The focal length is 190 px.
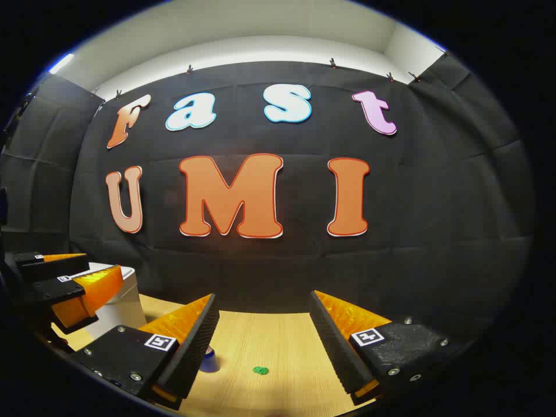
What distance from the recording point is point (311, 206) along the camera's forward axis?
0.56 metres

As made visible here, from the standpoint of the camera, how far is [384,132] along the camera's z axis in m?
0.56

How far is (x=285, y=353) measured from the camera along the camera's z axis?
14.48 inches

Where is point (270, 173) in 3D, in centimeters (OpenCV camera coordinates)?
(-2.1, -12.2, 55.8)

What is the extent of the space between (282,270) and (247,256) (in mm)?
126

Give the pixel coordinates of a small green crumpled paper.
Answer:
(260, 370)

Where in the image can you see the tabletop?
(279,347)

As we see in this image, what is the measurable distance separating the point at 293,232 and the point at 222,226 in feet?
0.74

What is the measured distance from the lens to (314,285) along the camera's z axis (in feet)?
1.91

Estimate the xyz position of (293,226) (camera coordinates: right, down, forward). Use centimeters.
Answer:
(5.0, 6.3, 56.5)

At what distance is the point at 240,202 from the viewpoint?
0.56m

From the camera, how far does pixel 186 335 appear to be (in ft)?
0.23

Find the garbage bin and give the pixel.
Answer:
(123, 307)

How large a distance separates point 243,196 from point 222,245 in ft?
0.63

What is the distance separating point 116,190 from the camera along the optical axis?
553mm

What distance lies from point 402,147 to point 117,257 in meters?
1.30

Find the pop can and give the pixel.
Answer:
[209,360]

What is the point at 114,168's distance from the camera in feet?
1.84
